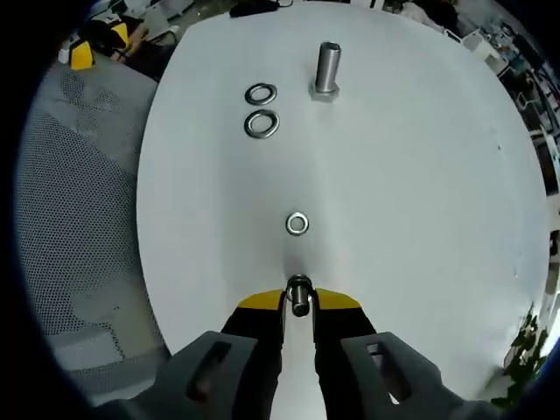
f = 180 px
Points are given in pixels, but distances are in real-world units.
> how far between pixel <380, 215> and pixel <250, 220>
Roughly 11.7 centimeters in a straight line.
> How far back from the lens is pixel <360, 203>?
I'd say 15.9 centimeters.
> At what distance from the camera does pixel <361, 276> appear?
Somewhere near 14.9 centimeters.
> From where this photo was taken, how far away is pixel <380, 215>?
Maybe 15.7 centimeters.
